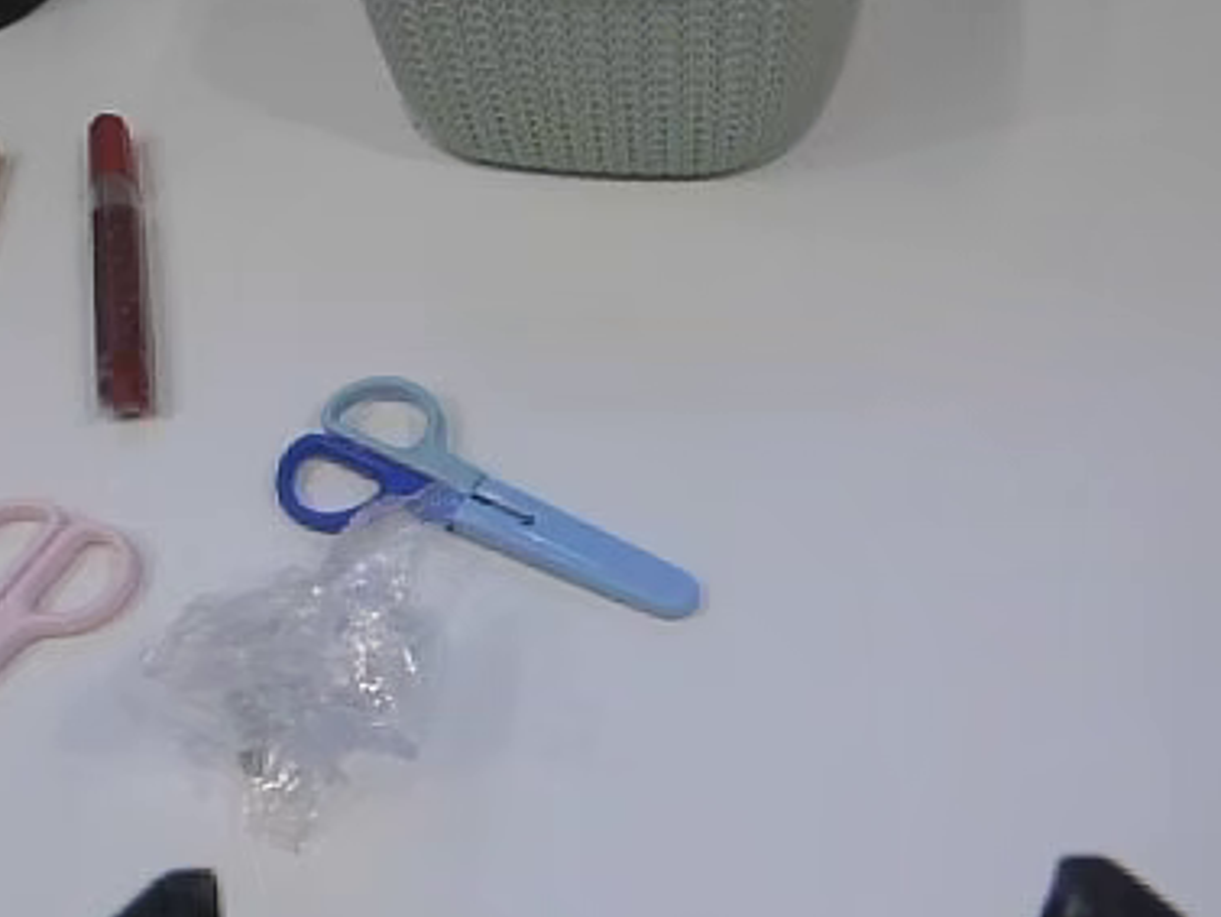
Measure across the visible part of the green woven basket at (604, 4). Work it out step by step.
Physical size ≈ 14.7 cm
Opposite edges: (370, 19), (853, 19)
Size in the image = 853 − 370 = 483 px
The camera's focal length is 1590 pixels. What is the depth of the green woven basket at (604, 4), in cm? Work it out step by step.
Depth = focal length × physical size / size in the image = 1590 × 14.7 / 483 = 48.4 cm
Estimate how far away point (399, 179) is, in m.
0.512
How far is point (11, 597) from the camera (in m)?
0.411
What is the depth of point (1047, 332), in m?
0.459
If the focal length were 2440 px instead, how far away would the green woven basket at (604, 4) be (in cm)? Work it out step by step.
Depth = focal length × physical size / size in the image = 2440 × 14.7 / 483 = 74.3 cm
